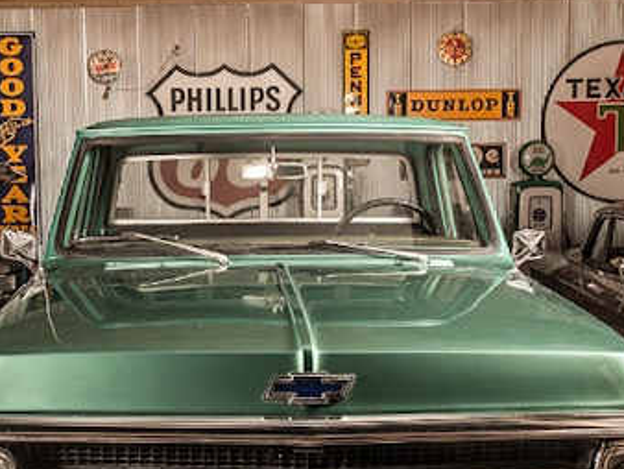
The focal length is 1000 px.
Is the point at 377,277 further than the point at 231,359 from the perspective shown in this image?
Yes

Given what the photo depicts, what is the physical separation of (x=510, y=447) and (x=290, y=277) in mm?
936

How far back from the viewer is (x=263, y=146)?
3.41 m

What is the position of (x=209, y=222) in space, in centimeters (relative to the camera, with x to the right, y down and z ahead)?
(-35, -4, 345)

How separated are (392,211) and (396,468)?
5.27 feet

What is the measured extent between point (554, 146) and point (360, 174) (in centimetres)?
814

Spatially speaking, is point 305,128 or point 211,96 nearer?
point 305,128

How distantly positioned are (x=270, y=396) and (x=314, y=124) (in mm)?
1555

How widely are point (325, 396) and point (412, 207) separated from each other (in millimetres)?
1630

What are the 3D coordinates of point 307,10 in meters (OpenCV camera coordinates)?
(-0.05, -2.48, 11.35)

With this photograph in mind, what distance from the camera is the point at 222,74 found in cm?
1142

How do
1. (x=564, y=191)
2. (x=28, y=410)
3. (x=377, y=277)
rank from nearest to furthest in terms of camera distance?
(x=28, y=410)
(x=377, y=277)
(x=564, y=191)

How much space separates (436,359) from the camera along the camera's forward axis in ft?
6.83

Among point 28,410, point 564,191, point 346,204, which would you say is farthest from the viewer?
point 564,191

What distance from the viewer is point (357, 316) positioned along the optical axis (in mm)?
2351

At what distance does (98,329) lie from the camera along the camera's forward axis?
7.48 ft

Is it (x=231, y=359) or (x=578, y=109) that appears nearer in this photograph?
(x=231, y=359)

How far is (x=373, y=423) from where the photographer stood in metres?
1.98

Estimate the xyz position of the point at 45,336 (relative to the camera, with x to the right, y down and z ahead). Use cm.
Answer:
(-61, 23, 225)

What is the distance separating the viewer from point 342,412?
1.99m

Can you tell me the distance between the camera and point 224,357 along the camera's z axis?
81.0 inches

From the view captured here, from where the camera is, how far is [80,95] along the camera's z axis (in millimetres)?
11429

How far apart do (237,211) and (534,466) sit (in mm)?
1608
